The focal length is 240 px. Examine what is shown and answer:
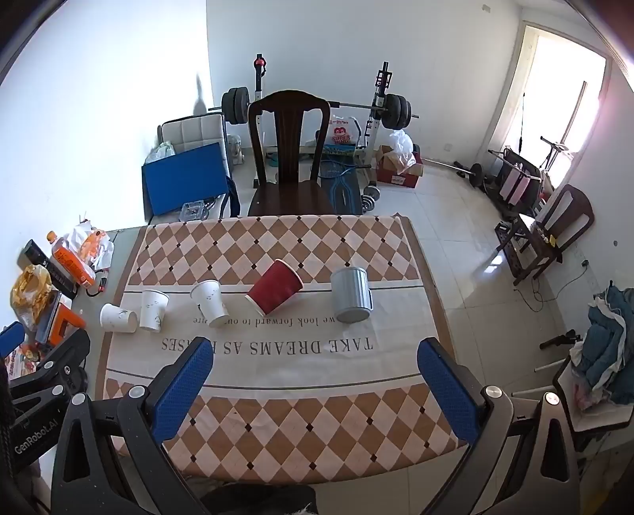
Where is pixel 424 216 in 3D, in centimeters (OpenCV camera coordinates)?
(94.5, -45.3, 192.1)

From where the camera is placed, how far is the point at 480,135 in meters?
2.10

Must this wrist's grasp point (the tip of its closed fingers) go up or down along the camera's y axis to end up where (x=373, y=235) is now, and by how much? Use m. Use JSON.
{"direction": "up", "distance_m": 0.136}

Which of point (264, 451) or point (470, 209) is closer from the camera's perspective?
point (264, 451)

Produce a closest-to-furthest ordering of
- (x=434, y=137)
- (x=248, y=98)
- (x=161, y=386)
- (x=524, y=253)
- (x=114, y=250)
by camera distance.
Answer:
(x=161, y=386) → (x=114, y=250) → (x=248, y=98) → (x=524, y=253) → (x=434, y=137)

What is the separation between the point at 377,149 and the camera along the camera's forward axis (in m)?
2.15

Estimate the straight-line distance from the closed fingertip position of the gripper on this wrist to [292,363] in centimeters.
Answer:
40.0

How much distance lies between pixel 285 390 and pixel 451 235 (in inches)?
74.59

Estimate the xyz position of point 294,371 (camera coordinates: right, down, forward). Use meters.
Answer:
(-0.042, 0.214, 0.481)

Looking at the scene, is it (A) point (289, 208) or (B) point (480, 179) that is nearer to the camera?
(A) point (289, 208)

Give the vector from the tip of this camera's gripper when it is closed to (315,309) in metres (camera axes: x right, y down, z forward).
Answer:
(0.000, 0.058, 0.440)

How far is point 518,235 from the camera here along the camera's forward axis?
1764 millimetres

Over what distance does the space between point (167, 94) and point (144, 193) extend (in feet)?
2.23

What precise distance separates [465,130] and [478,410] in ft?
10.11

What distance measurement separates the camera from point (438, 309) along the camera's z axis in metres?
0.58

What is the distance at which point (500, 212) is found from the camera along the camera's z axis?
2125mm

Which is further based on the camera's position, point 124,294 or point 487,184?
point 487,184

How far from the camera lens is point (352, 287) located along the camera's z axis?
1.694ft

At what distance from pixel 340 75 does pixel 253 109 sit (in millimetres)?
1239

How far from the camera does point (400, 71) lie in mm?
1607

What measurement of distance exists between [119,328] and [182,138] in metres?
1.17

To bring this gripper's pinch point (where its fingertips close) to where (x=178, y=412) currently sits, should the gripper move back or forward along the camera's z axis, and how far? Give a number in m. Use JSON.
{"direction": "back", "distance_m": 0.054}

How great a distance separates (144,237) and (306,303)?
1.907 feet

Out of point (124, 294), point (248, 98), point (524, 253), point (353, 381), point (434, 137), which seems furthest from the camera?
point (434, 137)

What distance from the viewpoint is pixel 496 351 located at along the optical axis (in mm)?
1238

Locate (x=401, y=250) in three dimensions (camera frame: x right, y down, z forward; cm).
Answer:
(25.7, -5.6, 69.2)

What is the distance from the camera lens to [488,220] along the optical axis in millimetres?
2010
